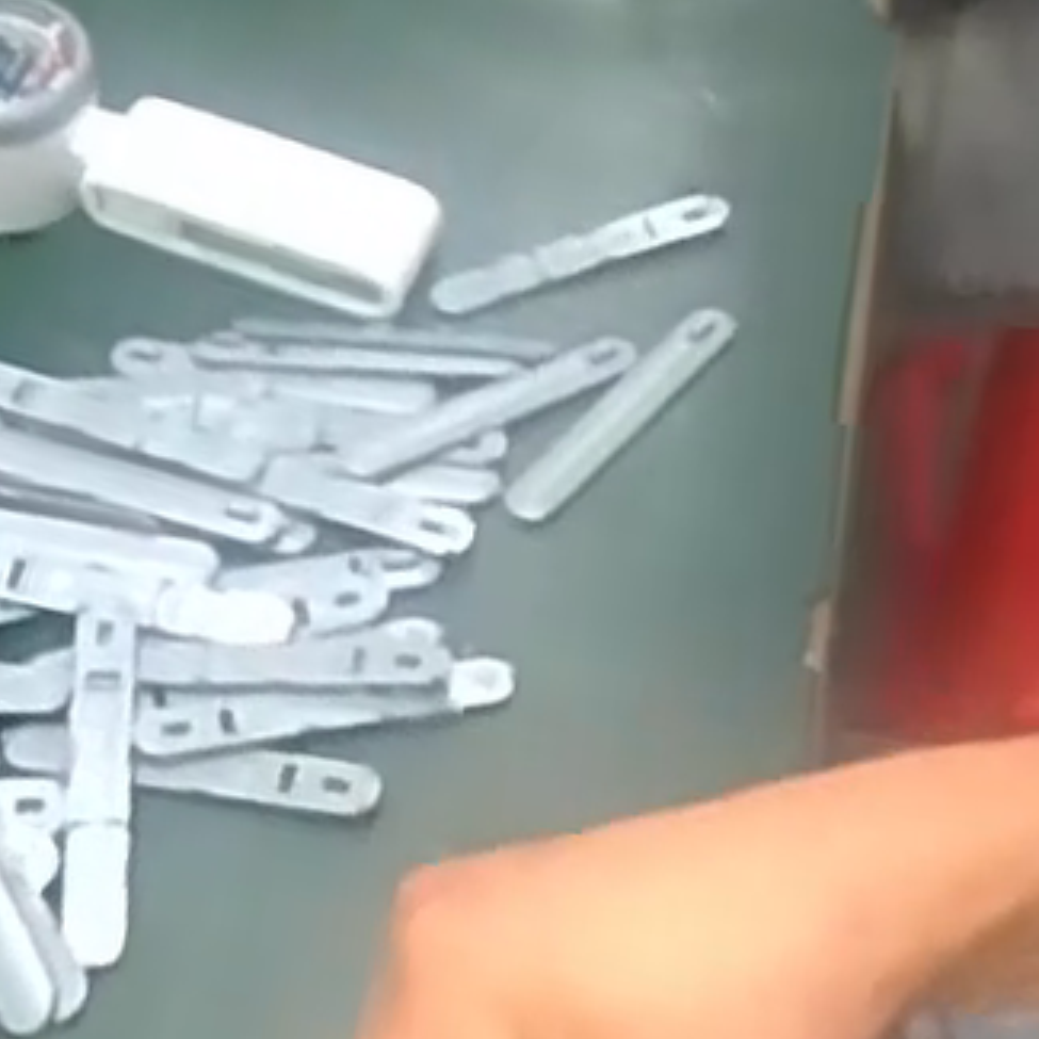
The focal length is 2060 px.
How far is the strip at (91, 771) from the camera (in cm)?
50.5
